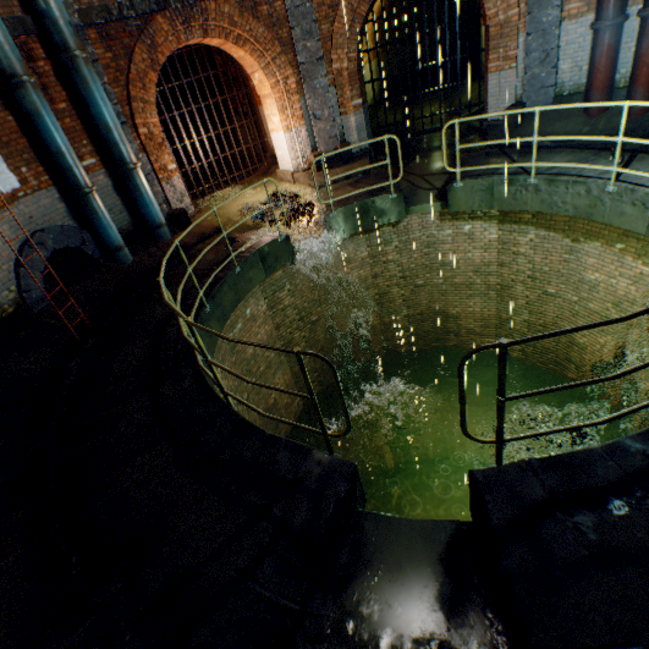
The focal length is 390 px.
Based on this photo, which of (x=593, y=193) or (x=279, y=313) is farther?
(x=279, y=313)

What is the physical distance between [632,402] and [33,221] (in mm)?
12576

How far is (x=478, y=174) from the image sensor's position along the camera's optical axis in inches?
350

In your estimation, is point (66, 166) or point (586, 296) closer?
point (66, 166)

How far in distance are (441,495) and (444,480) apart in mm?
539

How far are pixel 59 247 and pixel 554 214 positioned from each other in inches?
398

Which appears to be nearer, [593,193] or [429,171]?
[593,193]

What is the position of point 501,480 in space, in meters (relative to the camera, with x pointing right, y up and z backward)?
(1.39, -1.24, -3.14)

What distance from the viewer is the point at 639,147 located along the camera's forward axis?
7956 mm

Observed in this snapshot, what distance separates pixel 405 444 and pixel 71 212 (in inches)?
501

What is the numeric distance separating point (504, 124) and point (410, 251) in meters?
4.13

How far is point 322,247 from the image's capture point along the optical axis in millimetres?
9867

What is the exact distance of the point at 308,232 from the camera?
9699 millimetres

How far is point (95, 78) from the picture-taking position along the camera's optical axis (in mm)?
7867

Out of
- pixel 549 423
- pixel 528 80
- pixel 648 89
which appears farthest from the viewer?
pixel 549 423

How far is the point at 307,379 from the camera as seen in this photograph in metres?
3.14

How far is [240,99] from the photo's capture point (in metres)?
14.2

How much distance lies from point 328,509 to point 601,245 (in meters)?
7.61

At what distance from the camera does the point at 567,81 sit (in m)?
9.71

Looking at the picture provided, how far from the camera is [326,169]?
11544 mm

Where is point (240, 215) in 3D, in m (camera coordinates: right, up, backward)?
(-2.51, 3.20, -11.50)

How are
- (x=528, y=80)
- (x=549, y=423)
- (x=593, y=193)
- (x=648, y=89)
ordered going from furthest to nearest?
(x=549, y=423) > (x=528, y=80) > (x=648, y=89) > (x=593, y=193)

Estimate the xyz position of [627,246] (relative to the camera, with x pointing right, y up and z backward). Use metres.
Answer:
(5.41, 1.39, -7.40)
